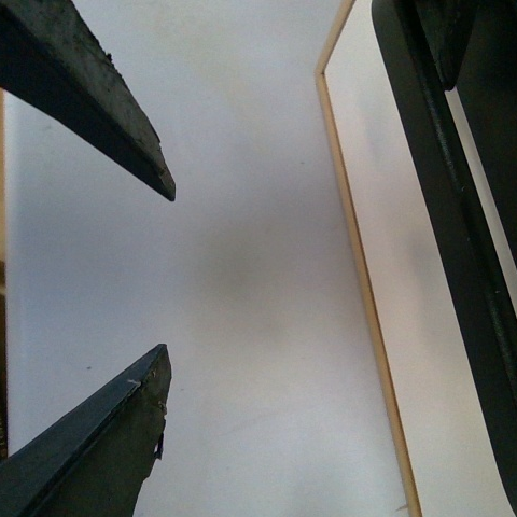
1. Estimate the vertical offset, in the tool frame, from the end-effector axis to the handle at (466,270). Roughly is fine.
Up: 2 centimetres
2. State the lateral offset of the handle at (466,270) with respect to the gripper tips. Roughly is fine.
Right: 3 centimetres
